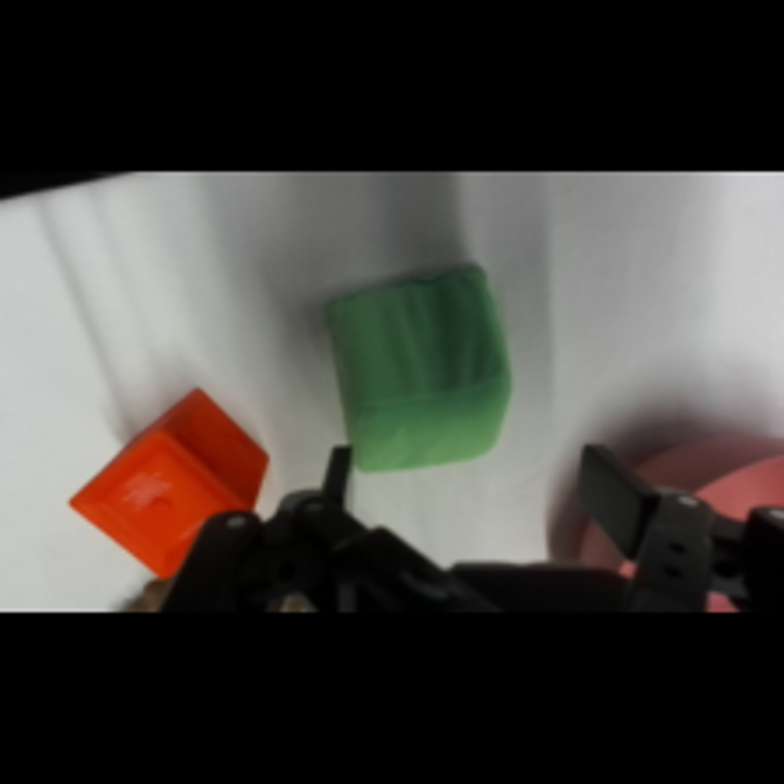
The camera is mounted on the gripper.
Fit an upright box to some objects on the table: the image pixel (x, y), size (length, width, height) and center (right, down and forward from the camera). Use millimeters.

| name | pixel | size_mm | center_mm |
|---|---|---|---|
| green fabric cube | [421, 365] | [91, 76, 47] | [14, -7, 205] |

